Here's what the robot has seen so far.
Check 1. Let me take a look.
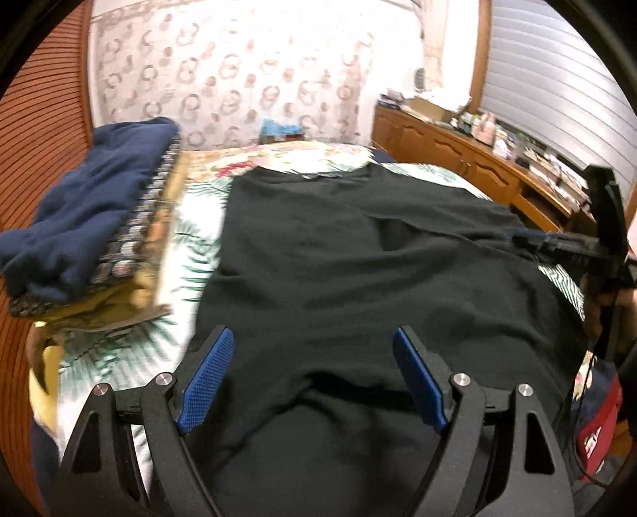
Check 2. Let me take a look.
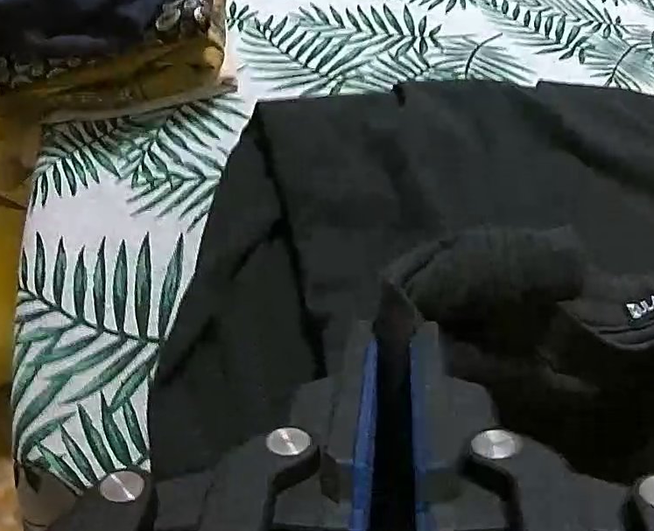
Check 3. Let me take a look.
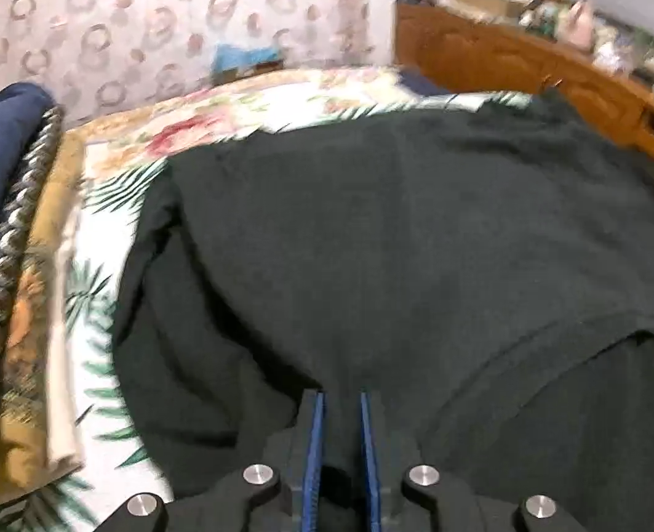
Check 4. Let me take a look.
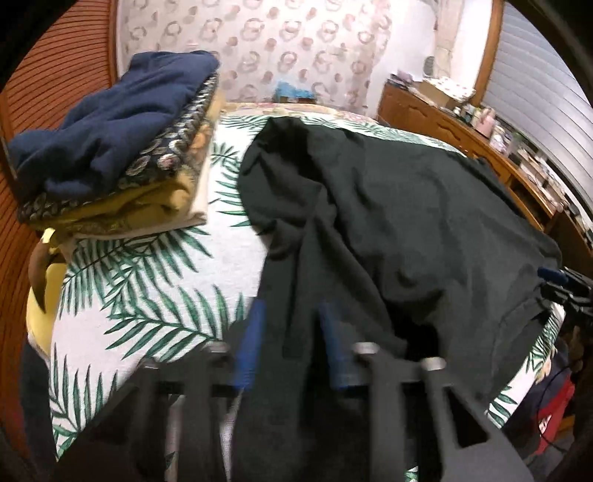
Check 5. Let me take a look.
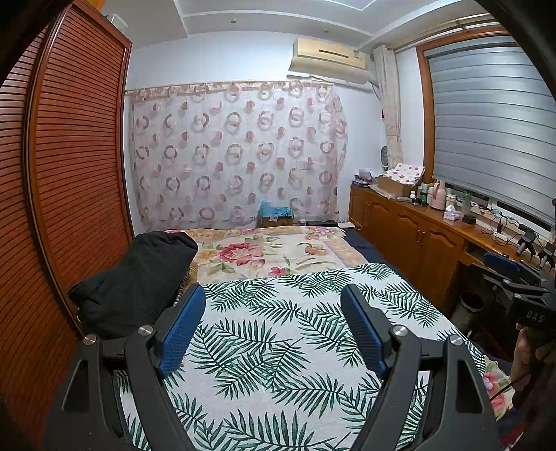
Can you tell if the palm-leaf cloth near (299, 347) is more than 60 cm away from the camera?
No.

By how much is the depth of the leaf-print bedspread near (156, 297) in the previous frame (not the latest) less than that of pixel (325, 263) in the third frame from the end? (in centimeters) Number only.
6.2

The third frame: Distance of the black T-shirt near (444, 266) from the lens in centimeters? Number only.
18.6

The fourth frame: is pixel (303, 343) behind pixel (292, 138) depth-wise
No.

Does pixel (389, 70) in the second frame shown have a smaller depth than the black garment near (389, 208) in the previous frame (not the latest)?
No.

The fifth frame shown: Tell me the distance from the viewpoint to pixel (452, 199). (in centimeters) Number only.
122.8

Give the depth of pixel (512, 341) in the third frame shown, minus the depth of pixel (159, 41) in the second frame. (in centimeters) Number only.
-13.1

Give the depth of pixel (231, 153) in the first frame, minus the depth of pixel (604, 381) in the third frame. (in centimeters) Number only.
101.3

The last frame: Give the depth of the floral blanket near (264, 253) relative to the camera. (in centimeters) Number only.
119.4

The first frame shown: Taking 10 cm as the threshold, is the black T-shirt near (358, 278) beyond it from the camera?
Yes.

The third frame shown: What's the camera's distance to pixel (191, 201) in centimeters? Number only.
21.5

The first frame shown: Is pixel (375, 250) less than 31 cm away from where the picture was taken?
Yes.

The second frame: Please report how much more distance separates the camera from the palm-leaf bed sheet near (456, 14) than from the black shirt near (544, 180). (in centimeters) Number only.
16.3

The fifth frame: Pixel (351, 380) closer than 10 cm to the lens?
No.

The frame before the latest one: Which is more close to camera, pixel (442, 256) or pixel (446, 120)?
pixel (442, 256)

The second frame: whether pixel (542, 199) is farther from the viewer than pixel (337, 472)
Yes.

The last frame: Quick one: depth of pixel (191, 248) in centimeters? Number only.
42.9

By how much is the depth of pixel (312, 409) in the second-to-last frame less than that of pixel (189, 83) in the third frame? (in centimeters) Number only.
161.3

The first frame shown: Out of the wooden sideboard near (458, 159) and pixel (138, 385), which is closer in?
pixel (138, 385)

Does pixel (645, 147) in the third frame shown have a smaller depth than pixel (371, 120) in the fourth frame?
Yes.

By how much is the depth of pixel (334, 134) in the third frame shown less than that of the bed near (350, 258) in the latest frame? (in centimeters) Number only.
86.1

